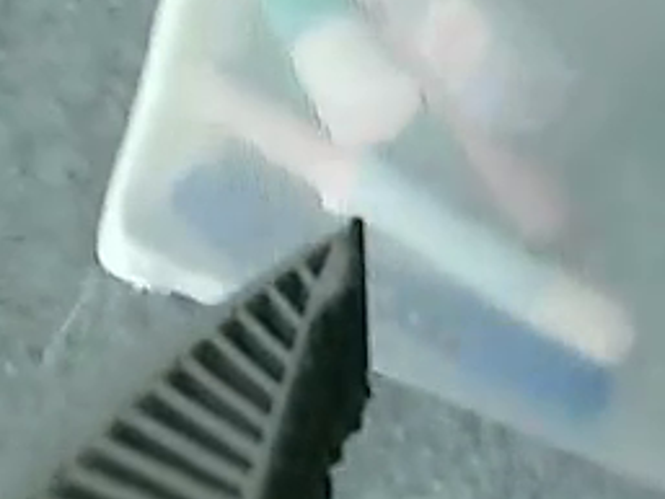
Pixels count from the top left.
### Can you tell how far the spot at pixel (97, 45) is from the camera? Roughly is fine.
33 centimeters

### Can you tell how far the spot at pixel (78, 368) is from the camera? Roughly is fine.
33 centimeters

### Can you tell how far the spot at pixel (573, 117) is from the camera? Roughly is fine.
26 centimeters

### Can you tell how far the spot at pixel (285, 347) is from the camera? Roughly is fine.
11 centimeters

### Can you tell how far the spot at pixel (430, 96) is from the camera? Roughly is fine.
28 centimeters

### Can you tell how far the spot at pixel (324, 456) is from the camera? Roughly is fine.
12 centimeters

